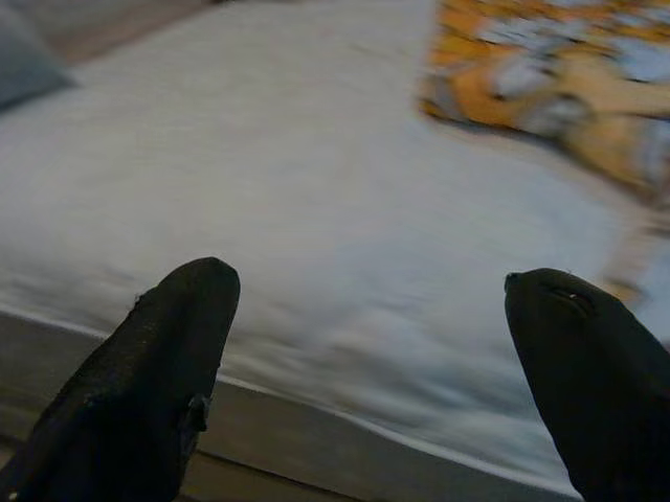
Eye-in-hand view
How far off is the bare white sheet near <313, 209> from whoever took this picture? Round it. Answer: 44 centimetres.
What's the range from the camera to the spot at pixel <185, 325>? Round it. Answer: 7 centimetres.
What's the depth to the spot at pixel <526, 144>? Round it. Answer: 48 centimetres.
What's the depth to the spot at pixel <336, 129>? Round it. Answer: 57 centimetres.
Which is nearer in depth, the spot at pixel <608, 324> or the spot at pixel <407, 335>? Answer: The spot at pixel <608, 324>.
Length of the straight line joining the bare white sheet near <313, 209> and the spot at pixel <608, 324>? Round it. Answer: 38 centimetres.
Quick check: how far is the spot at pixel <442, 462> from the spot at pixel <320, 440>? Round it. Answer: 12 centimetres.
what depth is the spot at pixel <320, 440> at
Round it. Answer: 43 centimetres.
